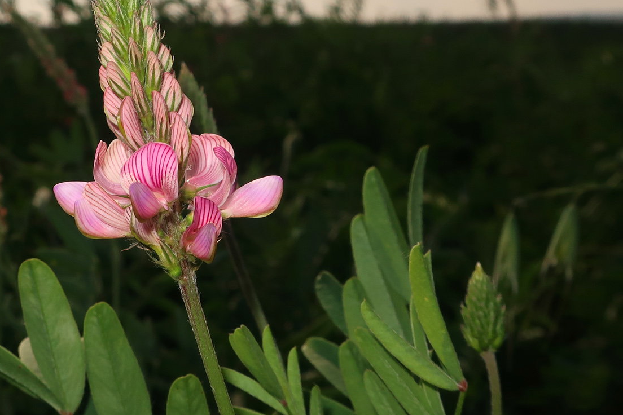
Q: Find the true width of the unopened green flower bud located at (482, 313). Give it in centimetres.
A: 0.6 centimetres
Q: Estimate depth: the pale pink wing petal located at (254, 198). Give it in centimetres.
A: 15.4 centimetres
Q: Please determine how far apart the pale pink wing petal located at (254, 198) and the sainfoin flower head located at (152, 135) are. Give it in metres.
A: 0.017 metres
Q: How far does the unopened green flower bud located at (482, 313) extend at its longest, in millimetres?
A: 13 millimetres
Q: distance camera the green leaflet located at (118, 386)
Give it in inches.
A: 6.4 inches
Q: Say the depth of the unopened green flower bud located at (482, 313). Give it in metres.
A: 0.160 metres
